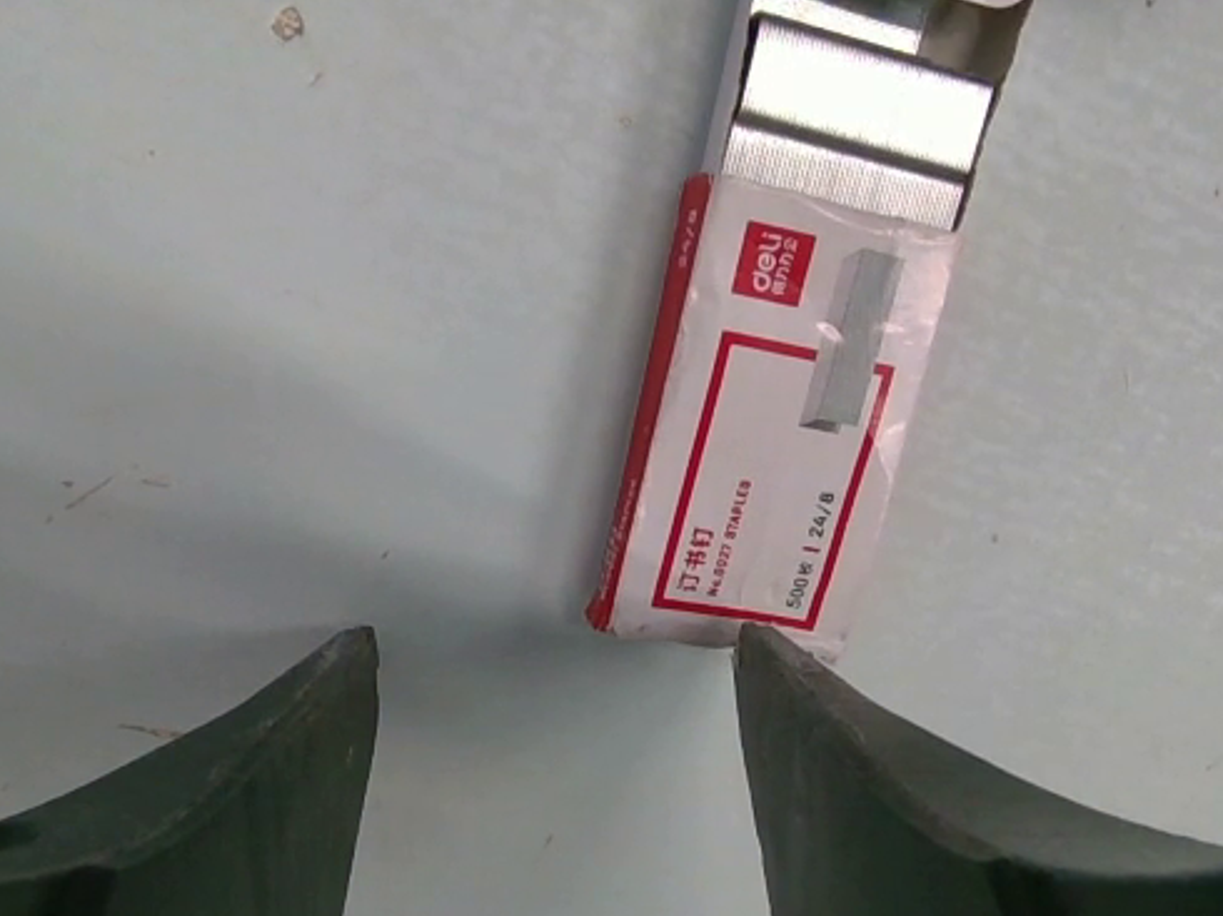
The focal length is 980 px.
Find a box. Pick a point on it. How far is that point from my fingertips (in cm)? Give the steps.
Where the fingertips would meet: pixel (550, 630), depth ≈ 14.9 cm
Box: pixel (884, 13), depth ≈ 13.3 cm
Ahead = object depth - fingertip depth = 13.3 - 14.9 = -1.6 cm
Right of the fingertips ≈ 4.6 cm
Down from the fingertips ≈ -8.7 cm
Straight-line distance = √(ahead² + right² + down²) = √((-1.6)² + 4.6² + (-8.7)²) = 10.0 cm
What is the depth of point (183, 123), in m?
0.128
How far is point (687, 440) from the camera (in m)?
0.142
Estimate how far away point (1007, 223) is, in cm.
15.2
